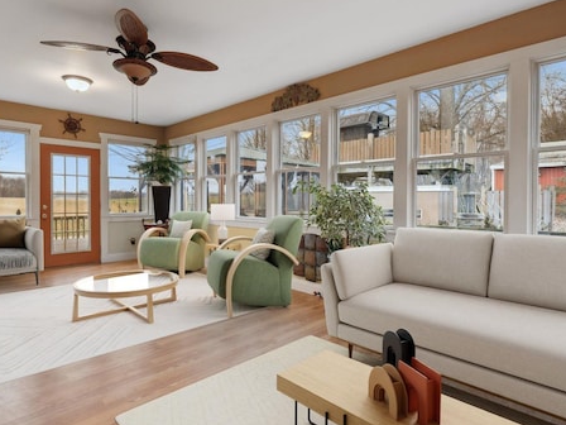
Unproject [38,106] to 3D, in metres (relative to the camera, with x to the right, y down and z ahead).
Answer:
(-3.92, -1.68, 5.48)

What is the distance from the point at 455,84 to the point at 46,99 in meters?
5.48

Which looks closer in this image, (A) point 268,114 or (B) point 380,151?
(B) point 380,151

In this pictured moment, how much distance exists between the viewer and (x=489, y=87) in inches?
127

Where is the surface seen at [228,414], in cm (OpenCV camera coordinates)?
(-29, 104, 177)

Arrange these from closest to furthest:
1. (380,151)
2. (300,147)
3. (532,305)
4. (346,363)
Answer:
(346,363) < (532,305) < (380,151) < (300,147)

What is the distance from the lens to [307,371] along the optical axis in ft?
4.89

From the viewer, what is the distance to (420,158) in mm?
3578

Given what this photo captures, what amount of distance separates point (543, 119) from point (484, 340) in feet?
6.94

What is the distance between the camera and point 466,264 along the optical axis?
8.10 feet

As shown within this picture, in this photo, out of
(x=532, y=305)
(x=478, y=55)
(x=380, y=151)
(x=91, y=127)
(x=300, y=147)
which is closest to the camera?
(x=532, y=305)

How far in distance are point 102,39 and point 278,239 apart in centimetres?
255

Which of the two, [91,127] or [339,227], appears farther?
[91,127]

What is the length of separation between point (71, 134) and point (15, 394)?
16.6 ft

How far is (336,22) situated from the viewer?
3.04m

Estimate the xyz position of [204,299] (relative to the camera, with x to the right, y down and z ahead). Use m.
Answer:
(-0.88, 0.97, 3.83)

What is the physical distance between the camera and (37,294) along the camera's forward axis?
396 centimetres

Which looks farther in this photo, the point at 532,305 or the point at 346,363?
the point at 532,305

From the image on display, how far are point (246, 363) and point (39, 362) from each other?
1.41 meters

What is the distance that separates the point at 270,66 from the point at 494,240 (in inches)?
113

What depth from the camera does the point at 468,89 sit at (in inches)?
132

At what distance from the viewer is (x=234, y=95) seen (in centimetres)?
506

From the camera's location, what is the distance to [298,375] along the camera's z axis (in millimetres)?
1456
